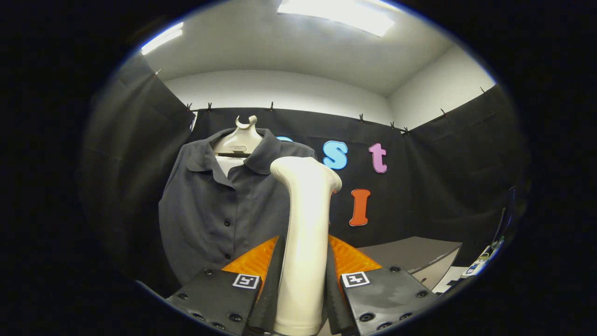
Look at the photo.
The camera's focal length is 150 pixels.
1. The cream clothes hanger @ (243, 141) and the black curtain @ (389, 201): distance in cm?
about 123.1 cm
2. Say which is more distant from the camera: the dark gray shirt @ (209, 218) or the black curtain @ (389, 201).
the black curtain
